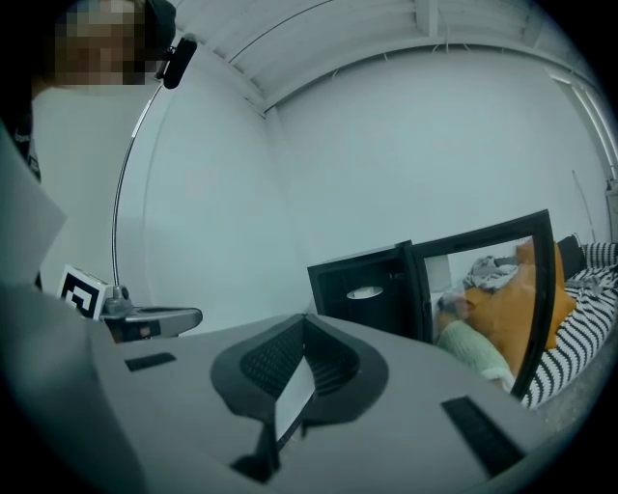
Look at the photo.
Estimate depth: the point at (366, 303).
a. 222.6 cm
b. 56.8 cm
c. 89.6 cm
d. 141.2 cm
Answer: b.
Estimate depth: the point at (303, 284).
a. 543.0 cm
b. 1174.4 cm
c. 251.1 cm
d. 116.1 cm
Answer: d.
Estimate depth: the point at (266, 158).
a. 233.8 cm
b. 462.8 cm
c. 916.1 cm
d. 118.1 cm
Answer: d.
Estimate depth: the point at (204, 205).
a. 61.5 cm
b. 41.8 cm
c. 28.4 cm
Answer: a.
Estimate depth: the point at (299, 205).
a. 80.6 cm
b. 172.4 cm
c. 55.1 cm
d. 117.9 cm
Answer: d.
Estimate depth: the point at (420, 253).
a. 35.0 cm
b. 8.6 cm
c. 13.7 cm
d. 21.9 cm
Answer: a.
